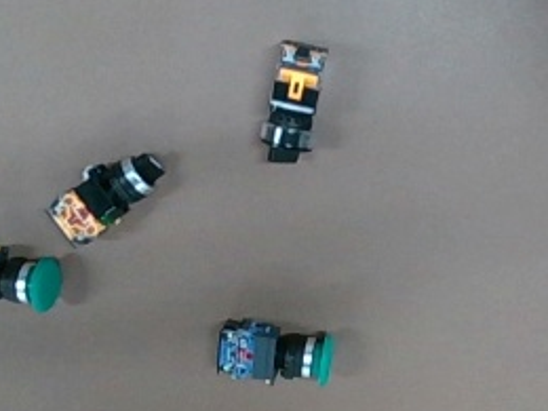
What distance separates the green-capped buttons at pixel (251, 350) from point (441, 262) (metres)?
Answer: 0.145
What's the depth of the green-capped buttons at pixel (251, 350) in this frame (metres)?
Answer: 0.556
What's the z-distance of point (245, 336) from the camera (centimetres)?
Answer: 55.8
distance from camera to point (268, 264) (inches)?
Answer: 22.6
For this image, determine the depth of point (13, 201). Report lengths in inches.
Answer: 23.0
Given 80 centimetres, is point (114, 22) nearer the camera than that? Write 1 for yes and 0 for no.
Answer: 1
